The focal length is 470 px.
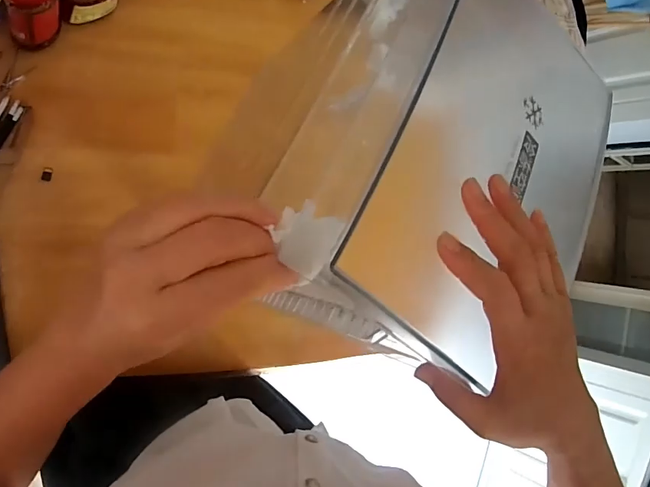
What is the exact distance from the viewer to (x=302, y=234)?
0.223 m

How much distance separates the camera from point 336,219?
0.228 m

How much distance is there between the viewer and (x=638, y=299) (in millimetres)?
2062

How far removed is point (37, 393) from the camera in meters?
0.228

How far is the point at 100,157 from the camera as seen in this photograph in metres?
0.490

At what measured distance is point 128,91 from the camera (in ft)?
1.642

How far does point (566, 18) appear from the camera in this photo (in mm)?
1711

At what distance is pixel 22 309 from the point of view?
452 millimetres

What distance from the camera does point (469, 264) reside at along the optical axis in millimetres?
242
